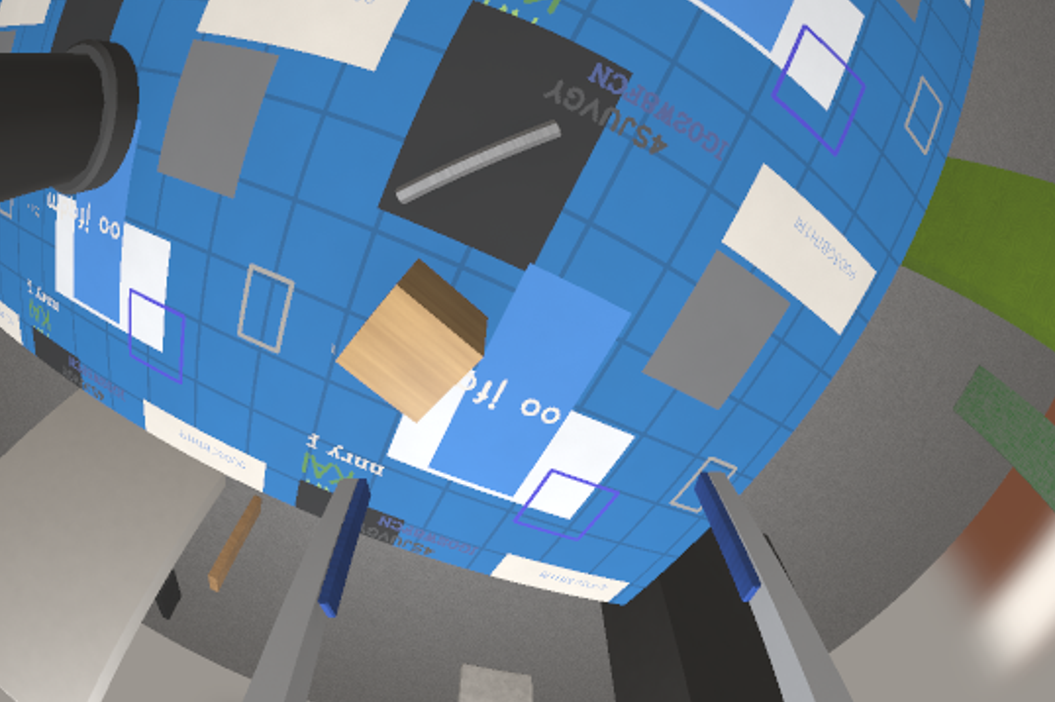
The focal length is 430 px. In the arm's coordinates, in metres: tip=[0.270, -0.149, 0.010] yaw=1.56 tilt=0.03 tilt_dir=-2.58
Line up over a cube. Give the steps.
Cube: at (416, 342)
Going straight down, the gripper lands at: (524, 340)
Offset right in the image ≈ -0.042 m
Offset up in the image ≈ 0.018 m
Image right, in the arm's axes = (cos(yaw), sin(yaw)) = (cos(1.56), sin(1.56)) = (0.011, 1.000)
Image up, in the arm's axes = (-sin(yaw), cos(yaw)) = (-1.000, 0.011)
Move = offset right · image right + offset up · image up = -0.042 · (0.011, 1.000) + 0.018 · (-1.000, 0.011) = (-0.018, -0.042) m
Target = tip + move = (0.270, -0.149) + (-0.018, -0.042) = (0.252, -0.191) m
Length of the move = √((-0.018)² + (-0.042)²) = 0.046 m
Lined up already (within 0.02 m)? 0.046 ≥ 0.02, so no
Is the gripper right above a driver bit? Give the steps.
Driver bit: at (477, 159)
Going straight down, the gripper lands at: (524, 340)
Offset right in the image ≈ -0.021 m
Offset up in the image ≈ 0.082 m
Image right, in the arm's axes = (cos(yaw), sin(yaw)) = (cos(1.56), sin(1.56)) = (0.011, 1.000)
Image up, in the arm's axes = (-sin(yaw), cos(yaw)) = (-1.000, 0.011)
Move = offset right · image right + offset up · image up = -0.021 · (0.011, 1.000) + 0.082 · (-1.000, 0.011) = (-0.082, -0.020) m
Target = tip + move = (0.270, -0.149) + (-0.082, -0.020) = (0.188, -0.169) m
Length of the move = √((-0.082)² + (-0.020)²) = 0.084 m
Lined up (within 0.02 m)? 0.084 ≥ 0.02, so no
